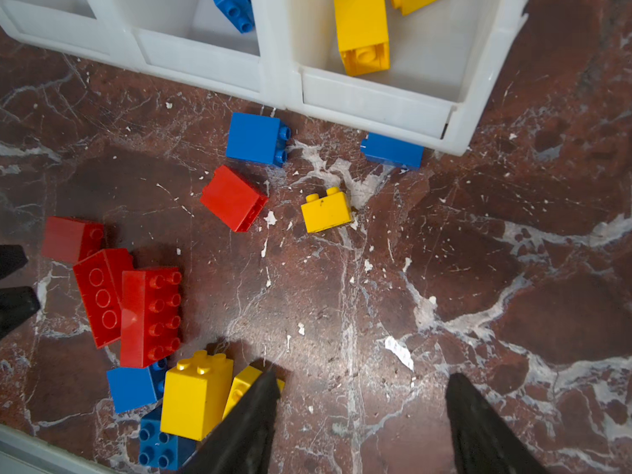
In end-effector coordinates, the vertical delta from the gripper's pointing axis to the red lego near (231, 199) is 0.2 in up.
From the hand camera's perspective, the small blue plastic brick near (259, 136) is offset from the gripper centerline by 1.8 in up.
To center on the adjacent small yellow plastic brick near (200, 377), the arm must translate left.
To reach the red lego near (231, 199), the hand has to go left.
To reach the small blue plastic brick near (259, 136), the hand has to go left.
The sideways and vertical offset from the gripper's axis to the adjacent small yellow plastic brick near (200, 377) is 4.2 in left and 3.5 in down.
